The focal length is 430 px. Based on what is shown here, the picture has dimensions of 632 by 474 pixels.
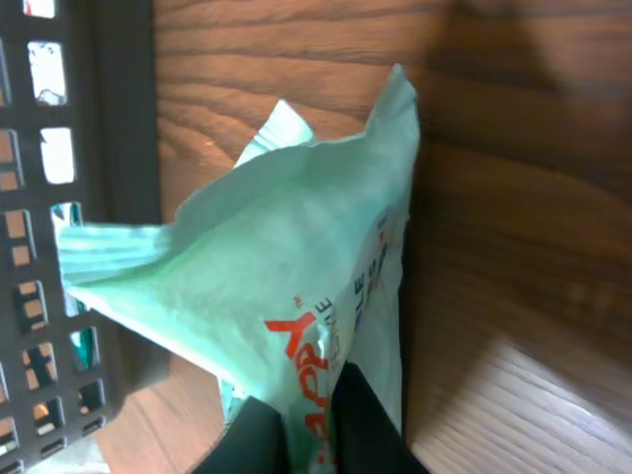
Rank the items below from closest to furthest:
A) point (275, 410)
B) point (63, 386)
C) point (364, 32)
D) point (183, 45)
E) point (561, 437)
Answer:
point (275, 410) < point (561, 437) < point (364, 32) < point (183, 45) < point (63, 386)

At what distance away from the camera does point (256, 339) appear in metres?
0.077

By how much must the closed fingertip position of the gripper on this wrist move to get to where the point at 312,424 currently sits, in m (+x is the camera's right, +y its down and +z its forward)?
(0.003, -0.002, -0.023)

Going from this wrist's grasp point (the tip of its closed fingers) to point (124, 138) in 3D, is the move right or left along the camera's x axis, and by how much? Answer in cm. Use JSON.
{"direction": "left", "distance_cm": 9.7}

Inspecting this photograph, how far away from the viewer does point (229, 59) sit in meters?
0.169

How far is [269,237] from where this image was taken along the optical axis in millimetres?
85

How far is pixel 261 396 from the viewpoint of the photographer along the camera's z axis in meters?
0.074

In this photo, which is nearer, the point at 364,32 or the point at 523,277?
the point at 523,277

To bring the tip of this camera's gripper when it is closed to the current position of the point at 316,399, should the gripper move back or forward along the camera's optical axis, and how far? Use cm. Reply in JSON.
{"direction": "back", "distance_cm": 2.1}

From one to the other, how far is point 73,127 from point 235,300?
0.544 ft

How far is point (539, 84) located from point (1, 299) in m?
0.226

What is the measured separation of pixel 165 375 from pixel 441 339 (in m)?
0.243

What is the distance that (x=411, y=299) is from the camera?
0.122 metres

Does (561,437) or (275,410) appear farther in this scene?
(561,437)

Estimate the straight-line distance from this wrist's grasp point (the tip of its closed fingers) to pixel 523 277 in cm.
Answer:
5.6

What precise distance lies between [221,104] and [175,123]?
0.048m

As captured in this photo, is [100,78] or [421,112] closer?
[421,112]

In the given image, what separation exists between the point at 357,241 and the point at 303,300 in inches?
0.74

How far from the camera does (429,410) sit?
0.124m

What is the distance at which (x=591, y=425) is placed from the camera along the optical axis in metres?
0.092

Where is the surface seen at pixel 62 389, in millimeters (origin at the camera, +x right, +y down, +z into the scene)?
(-139, 83, 229)

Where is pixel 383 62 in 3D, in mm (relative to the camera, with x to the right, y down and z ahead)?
(18, -46, 114)

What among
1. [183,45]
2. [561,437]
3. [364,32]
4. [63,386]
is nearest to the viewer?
[561,437]

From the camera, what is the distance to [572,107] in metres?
0.083

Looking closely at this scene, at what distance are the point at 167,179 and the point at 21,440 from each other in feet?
0.522

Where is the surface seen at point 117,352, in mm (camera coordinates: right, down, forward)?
(-118, 69, 251)

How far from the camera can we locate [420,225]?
0.378 ft
